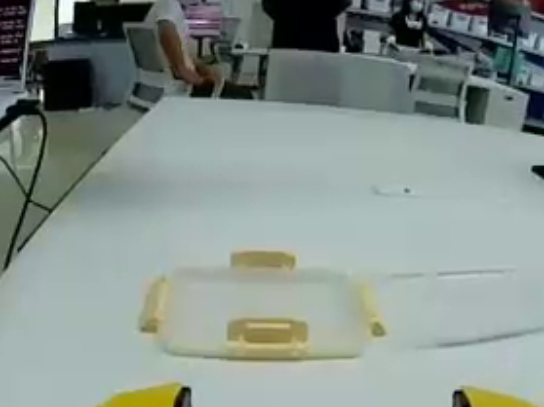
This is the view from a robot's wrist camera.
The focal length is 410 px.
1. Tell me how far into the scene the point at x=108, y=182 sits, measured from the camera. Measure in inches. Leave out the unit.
23.0
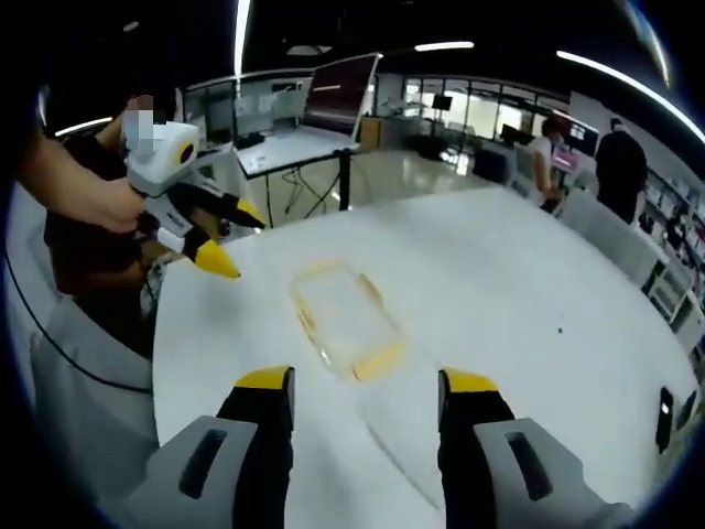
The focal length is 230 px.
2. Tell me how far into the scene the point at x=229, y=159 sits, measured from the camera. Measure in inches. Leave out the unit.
60.1
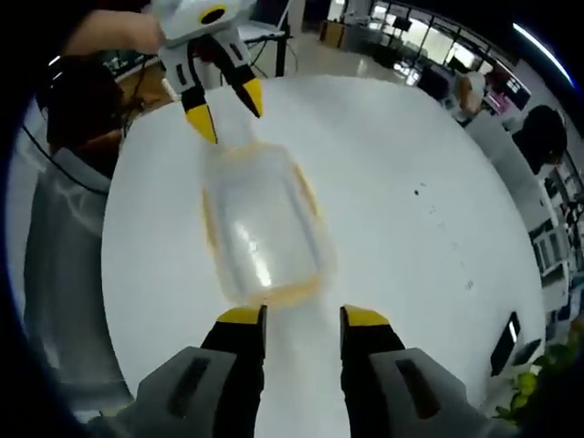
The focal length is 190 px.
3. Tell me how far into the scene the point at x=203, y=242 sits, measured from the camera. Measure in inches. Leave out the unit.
9.3
